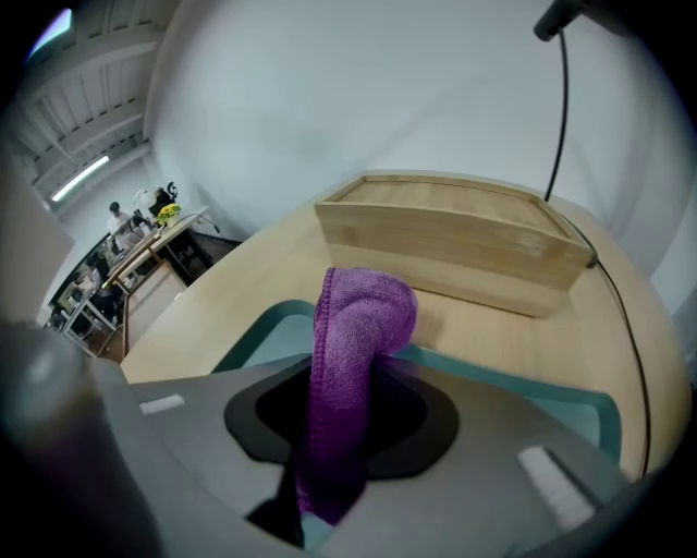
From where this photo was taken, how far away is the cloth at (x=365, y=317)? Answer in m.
0.094 m
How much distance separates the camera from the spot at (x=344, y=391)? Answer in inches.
2.9 in
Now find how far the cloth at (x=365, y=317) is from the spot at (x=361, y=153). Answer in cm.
78.0 cm
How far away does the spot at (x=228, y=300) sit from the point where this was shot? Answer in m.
0.181 m
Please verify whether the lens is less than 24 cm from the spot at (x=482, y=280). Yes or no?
yes
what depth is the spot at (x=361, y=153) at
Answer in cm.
62.5 cm
